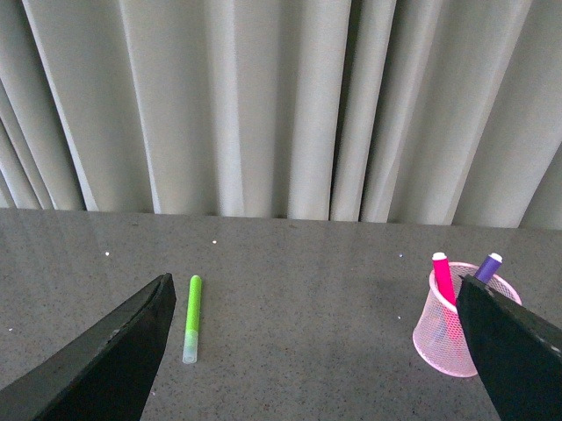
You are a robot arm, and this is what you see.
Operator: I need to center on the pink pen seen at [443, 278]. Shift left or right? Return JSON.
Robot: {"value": "right"}
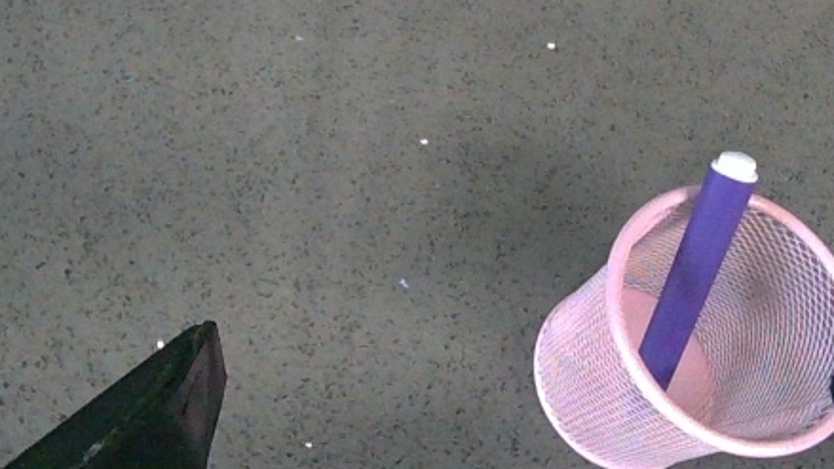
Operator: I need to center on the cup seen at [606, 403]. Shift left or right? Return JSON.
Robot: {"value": "right"}
